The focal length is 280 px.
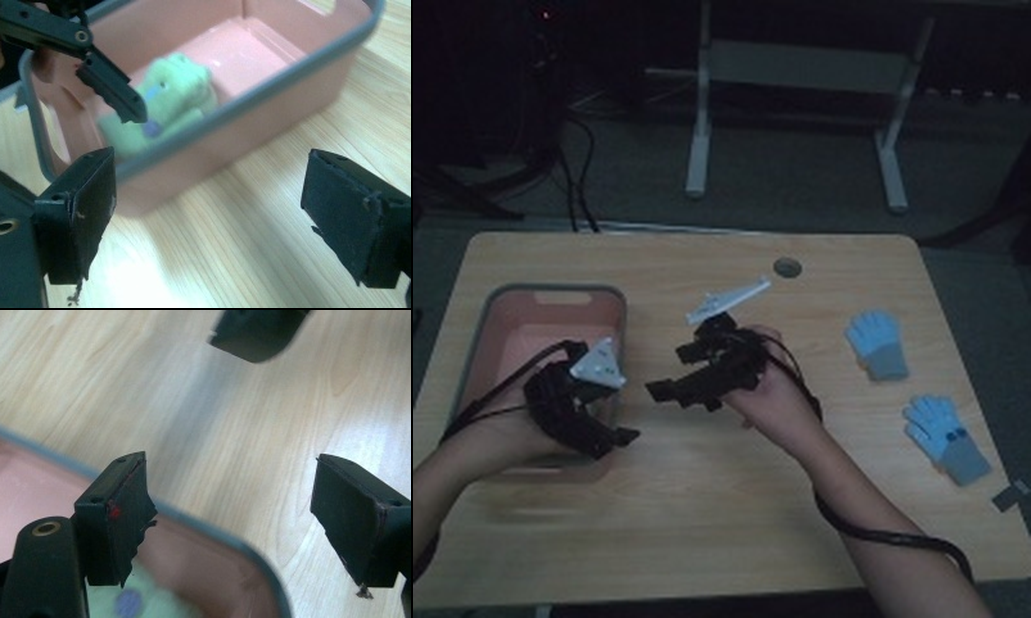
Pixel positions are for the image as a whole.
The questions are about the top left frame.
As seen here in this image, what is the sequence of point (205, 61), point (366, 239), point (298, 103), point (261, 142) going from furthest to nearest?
1. point (205, 61)
2. point (261, 142)
3. point (298, 103)
4. point (366, 239)

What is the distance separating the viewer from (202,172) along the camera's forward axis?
9.26 inches

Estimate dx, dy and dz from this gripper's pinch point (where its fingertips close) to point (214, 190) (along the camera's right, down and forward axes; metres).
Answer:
(0.008, 0.023, 0.131)

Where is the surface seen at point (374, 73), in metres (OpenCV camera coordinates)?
(0.158, -0.075, 0.275)

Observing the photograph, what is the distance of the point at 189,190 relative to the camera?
0.813 feet

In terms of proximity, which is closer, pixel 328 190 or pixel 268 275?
pixel 328 190

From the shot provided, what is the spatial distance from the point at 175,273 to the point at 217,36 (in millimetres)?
270

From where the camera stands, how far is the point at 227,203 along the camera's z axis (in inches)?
9.30

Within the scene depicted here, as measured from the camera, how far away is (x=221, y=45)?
0.33 m

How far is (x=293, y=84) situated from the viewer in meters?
0.19

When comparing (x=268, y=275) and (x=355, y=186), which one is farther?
(x=268, y=275)

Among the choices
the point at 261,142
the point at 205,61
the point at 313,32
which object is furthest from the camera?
the point at 205,61

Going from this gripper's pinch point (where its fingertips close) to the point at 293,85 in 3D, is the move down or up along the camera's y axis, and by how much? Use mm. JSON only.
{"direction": "up", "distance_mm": 54}

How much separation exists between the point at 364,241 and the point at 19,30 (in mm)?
155

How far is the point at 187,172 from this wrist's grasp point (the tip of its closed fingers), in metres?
0.11

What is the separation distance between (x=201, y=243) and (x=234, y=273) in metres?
0.03

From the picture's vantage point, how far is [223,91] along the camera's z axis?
11.66 inches

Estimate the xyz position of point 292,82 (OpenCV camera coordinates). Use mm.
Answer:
(57, -47, 190)

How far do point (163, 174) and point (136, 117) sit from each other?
65 mm

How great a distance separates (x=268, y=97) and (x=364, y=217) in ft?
0.41

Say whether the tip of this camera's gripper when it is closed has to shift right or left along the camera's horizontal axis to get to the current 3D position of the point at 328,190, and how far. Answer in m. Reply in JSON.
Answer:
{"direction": "right", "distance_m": 0.039}

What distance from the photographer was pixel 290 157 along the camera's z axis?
247 mm

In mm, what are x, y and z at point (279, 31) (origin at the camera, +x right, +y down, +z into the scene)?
(81, -137, 318)

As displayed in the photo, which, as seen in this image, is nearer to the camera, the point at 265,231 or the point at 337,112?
the point at 265,231

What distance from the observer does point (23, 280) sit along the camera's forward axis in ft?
0.16

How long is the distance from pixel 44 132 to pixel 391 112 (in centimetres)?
28.6

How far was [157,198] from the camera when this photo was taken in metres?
0.23
